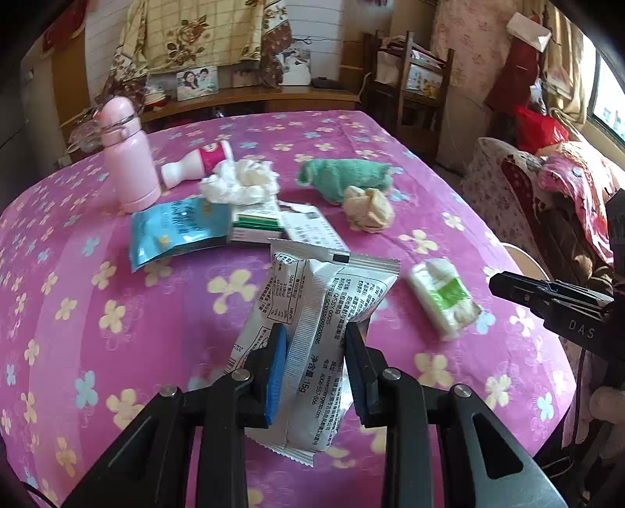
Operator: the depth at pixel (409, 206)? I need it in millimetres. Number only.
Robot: 317
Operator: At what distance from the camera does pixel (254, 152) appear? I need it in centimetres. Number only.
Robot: 39.3
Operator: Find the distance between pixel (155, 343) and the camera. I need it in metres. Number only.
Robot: 0.166
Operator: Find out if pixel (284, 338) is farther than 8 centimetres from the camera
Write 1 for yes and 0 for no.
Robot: 1
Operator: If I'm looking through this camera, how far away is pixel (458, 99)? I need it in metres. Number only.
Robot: 1.070
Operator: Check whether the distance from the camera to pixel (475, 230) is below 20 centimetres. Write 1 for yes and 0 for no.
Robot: 0
